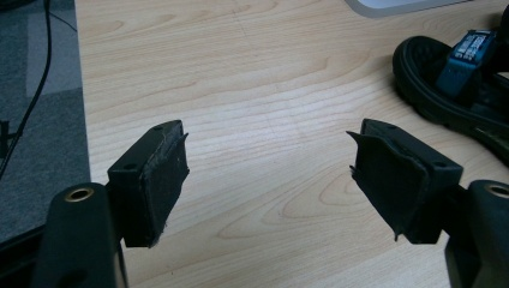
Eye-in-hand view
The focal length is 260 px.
The width across the blue strap seen at (471,54) works out to 2.2cm.
From the look of it, the blue strap seen at (471,54) is 19.8cm from the camera.
